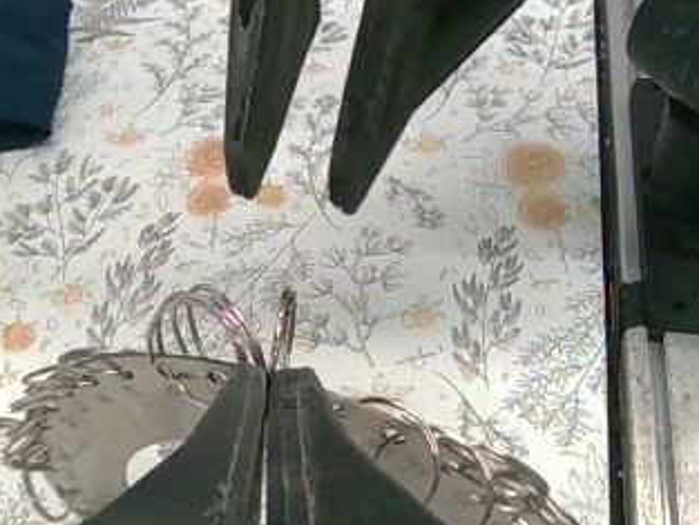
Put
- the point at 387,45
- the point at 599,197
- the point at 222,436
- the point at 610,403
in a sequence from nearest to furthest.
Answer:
1. the point at 222,436
2. the point at 387,45
3. the point at 610,403
4. the point at 599,197

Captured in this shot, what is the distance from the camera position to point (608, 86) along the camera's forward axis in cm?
59.7

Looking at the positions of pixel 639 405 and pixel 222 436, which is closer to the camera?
pixel 222 436

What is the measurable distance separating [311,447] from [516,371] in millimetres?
356

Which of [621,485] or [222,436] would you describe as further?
[621,485]

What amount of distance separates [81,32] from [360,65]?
0.594 m

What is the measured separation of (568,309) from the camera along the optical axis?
470 mm

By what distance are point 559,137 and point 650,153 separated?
6.4 cm

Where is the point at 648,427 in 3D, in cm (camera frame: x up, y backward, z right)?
(-7.8, -42.0, 14.1)

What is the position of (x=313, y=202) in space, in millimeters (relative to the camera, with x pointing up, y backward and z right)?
(37, -535, -22)

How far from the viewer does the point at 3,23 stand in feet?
2.091

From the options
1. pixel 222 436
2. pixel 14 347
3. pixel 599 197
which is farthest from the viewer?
pixel 599 197

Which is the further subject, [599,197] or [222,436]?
[599,197]

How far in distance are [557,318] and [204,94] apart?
0.977ft

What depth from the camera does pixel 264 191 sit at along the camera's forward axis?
0.546 metres

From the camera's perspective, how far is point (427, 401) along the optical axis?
43.7 cm

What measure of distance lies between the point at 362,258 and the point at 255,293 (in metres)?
0.065

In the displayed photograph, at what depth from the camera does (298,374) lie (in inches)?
5.45

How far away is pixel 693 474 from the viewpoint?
0.404m

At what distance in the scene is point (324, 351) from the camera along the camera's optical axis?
1.508ft

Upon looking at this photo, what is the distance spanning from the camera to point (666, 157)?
0.479m

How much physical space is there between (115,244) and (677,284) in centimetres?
31.9

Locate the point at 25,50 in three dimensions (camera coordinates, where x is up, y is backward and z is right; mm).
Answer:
(156, -623, -238)
